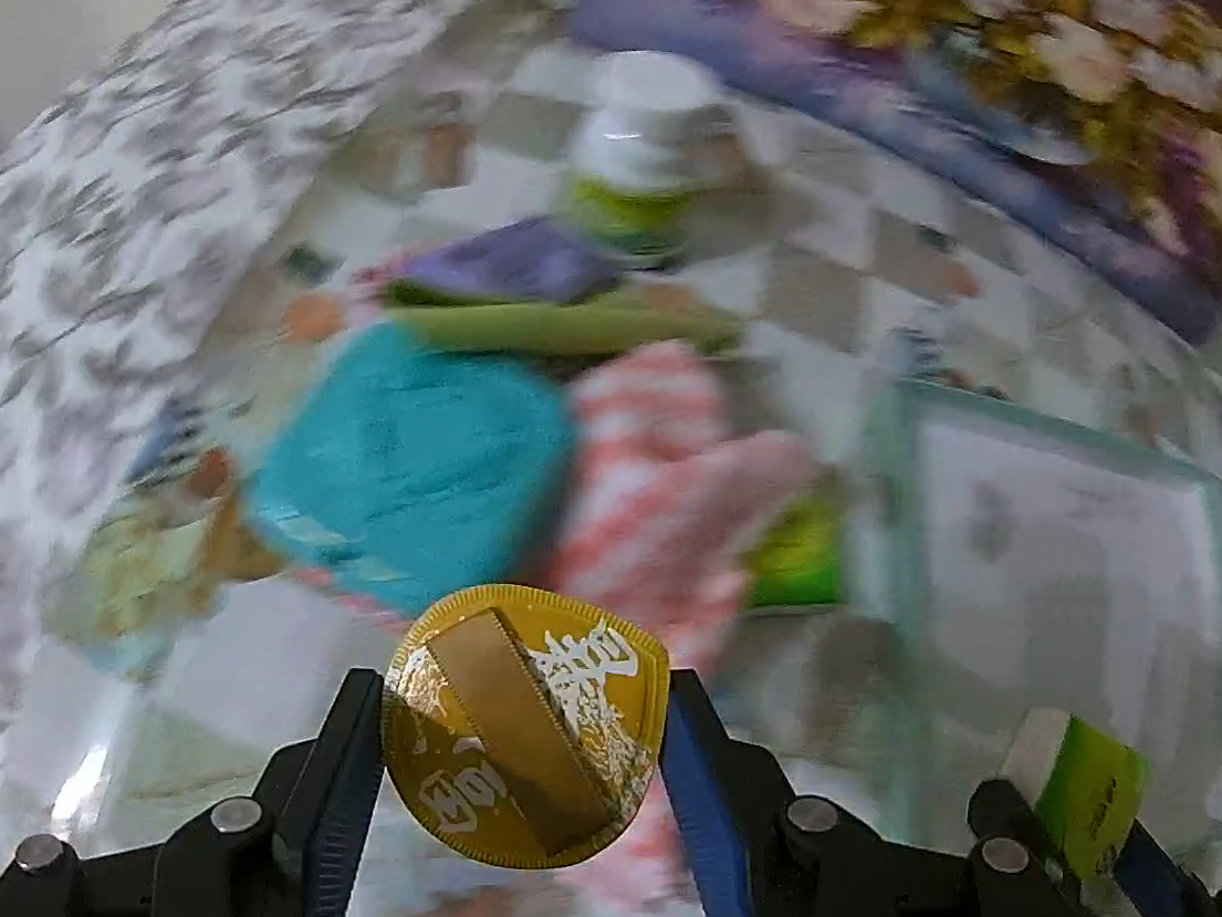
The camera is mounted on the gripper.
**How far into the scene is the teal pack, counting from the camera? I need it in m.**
~0.185 m

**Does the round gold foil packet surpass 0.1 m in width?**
no

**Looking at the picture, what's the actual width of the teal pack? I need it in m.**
~0.079 m

